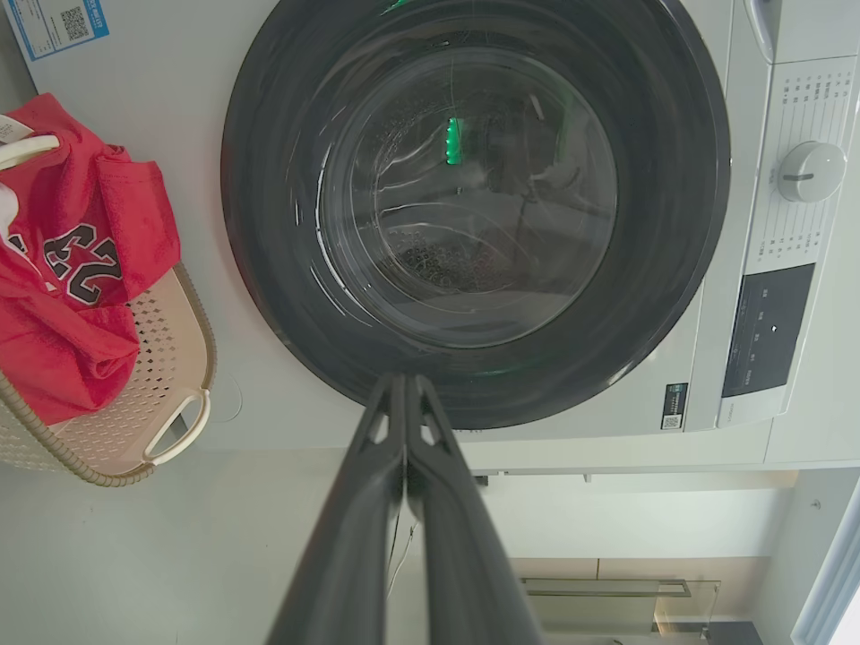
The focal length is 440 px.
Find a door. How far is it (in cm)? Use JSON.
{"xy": [475, 207], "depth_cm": 48.8}
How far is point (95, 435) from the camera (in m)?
0.469
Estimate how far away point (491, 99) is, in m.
0.434
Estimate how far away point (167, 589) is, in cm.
60.5
